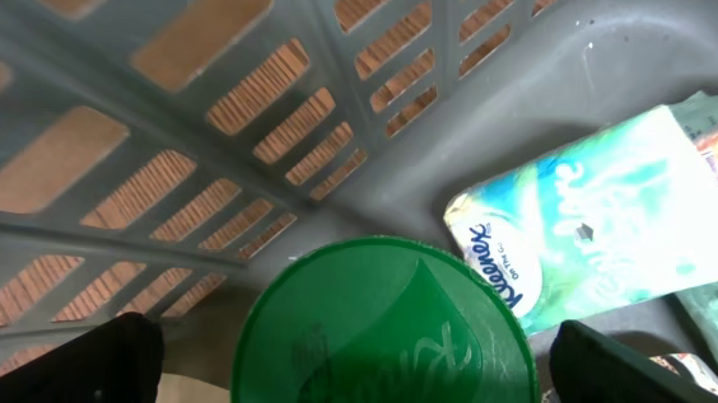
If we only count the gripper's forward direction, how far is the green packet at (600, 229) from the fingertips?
That'd be 34 mm.
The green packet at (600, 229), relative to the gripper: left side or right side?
My answer: right.
